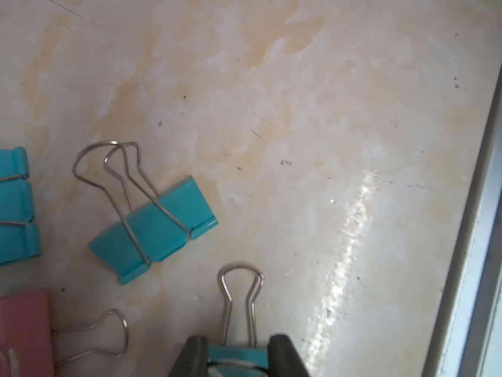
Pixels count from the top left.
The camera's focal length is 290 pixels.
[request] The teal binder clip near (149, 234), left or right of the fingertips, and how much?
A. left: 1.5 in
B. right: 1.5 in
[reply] A
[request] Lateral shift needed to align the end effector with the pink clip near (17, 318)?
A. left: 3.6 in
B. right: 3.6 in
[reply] A
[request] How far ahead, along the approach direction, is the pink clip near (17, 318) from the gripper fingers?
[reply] 0.9 in
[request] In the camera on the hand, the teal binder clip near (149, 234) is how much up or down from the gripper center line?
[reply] Up: 0.6 in
